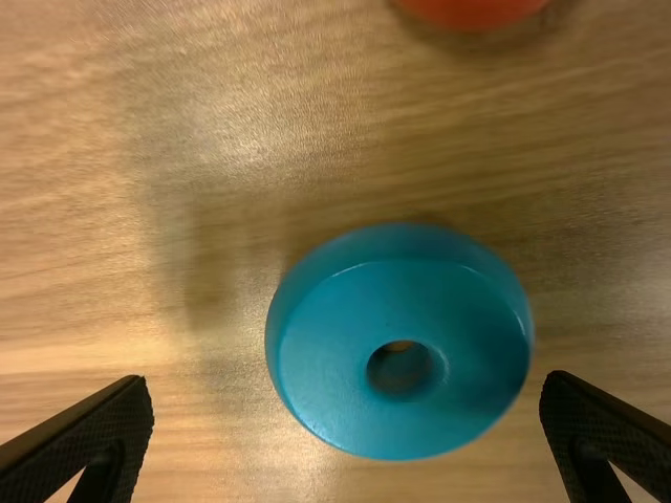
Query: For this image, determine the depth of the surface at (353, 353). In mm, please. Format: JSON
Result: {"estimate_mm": 90}
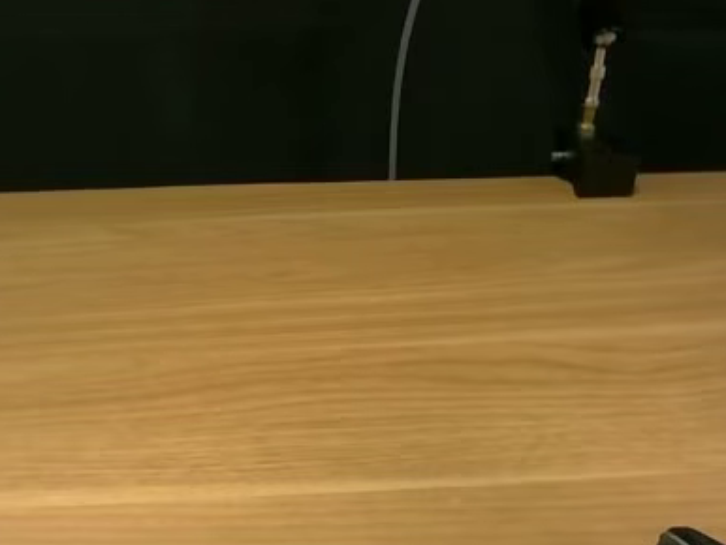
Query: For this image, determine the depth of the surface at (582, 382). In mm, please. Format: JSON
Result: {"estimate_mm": 382}
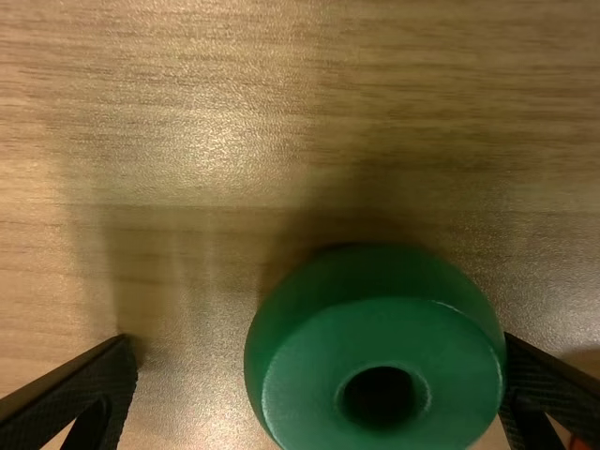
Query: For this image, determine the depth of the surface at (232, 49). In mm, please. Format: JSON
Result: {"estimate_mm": 68}
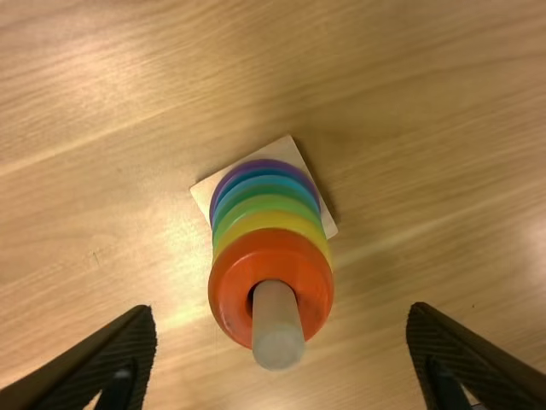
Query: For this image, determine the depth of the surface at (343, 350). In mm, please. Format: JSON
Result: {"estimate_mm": 297}
